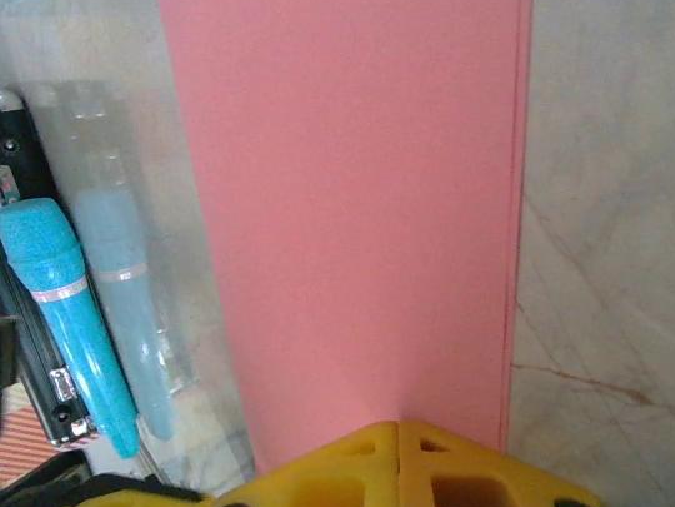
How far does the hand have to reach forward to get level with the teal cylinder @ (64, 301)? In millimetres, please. 232 mm
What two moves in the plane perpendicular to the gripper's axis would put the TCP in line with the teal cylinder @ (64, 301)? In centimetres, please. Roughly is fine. 24 cm to the left and 10 cm down
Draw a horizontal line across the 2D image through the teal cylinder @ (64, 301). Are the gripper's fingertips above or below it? below
